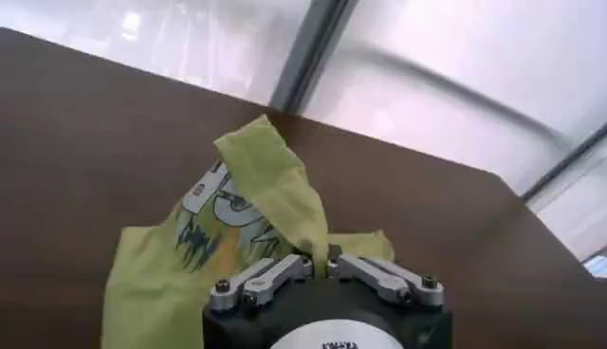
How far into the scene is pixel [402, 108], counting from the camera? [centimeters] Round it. 90
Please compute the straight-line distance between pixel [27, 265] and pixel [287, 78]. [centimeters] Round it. 63
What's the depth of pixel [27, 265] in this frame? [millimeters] 265
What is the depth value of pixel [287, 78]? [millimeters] 770
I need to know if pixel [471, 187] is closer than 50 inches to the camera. Yes.
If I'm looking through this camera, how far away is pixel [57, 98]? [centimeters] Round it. 41
